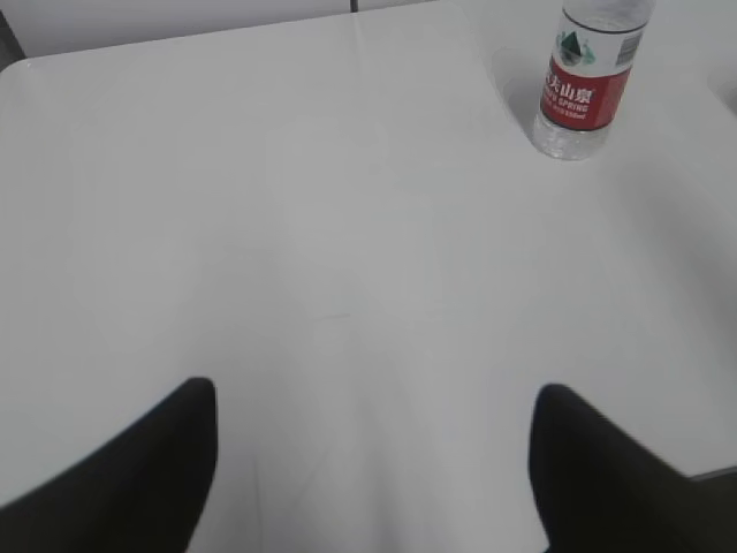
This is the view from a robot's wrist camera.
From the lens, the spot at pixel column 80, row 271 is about 43.4 cm away.
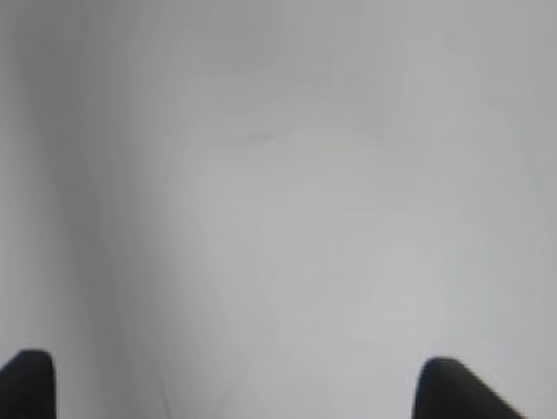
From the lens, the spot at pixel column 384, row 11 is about 30.3 cm away.
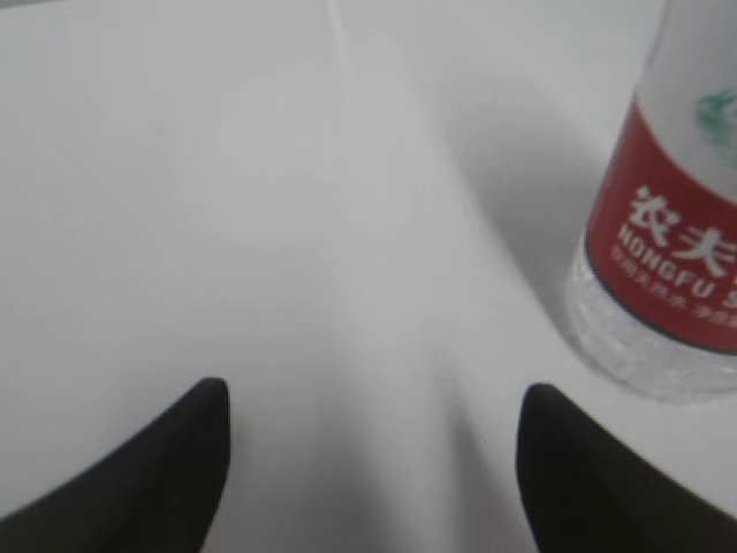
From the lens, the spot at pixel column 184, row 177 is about 25.2 cm away.
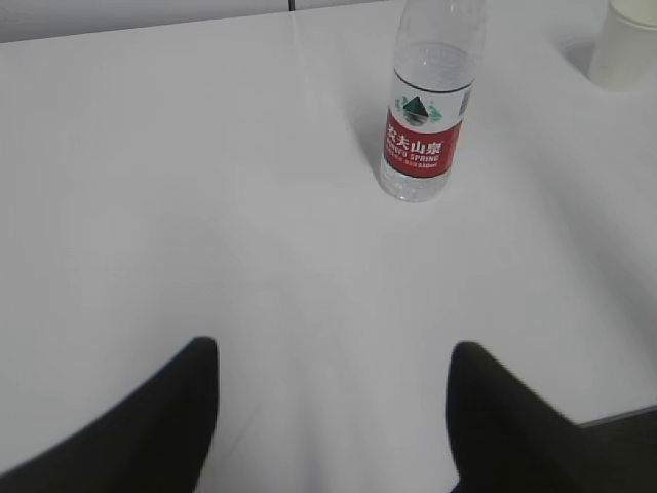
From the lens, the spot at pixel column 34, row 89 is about 55.4 cm away.
